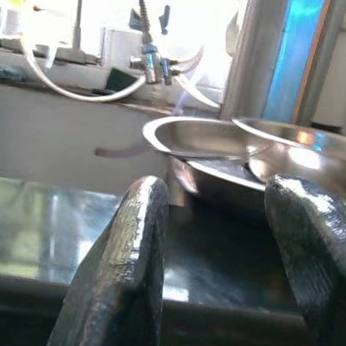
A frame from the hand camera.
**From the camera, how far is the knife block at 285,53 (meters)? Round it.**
0.34 meters

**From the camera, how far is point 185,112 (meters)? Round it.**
0.55 meters

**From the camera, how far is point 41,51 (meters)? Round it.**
0.57 meters

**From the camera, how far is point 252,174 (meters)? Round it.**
0.23 meters

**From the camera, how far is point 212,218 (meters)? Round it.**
0.18 meters

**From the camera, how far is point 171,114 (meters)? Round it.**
0.57 meters

